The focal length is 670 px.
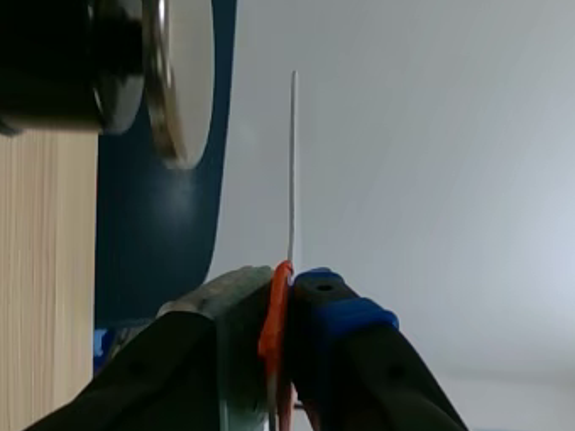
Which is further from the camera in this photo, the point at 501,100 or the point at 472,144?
the point at 472,144

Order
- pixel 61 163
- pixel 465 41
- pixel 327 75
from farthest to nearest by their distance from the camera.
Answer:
pixel 327 75 → pixel 465 41 → pixel 61 163

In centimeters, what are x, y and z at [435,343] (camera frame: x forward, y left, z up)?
(217.2, -49.8, -43.2)

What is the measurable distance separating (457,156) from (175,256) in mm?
911

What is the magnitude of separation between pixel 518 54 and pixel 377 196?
1.593ft

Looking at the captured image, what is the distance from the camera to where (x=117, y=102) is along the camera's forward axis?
0.14 m

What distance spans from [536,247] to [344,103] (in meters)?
0.67

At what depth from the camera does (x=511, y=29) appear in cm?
109.5

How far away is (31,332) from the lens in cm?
42.4

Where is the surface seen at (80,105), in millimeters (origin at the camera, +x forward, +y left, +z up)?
(135, 40, 21)

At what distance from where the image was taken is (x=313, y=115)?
52.08 inches

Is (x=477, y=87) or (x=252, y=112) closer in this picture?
(x=477, y=87)

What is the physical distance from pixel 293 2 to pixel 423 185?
530 millimetres

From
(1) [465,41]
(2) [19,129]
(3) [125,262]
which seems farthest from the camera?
(1) [465,41]

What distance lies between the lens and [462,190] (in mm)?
1457

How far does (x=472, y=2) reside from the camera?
1064 millimetres

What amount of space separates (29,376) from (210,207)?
0.811ft

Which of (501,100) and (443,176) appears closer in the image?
(501,100)

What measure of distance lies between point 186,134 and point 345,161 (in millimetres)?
1300

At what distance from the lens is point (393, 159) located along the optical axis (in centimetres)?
140.3

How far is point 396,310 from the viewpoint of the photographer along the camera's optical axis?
199.3cm

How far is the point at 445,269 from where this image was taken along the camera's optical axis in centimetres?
175.6

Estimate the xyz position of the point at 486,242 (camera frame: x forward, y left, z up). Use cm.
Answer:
(161.7, -49.5, -6.7)
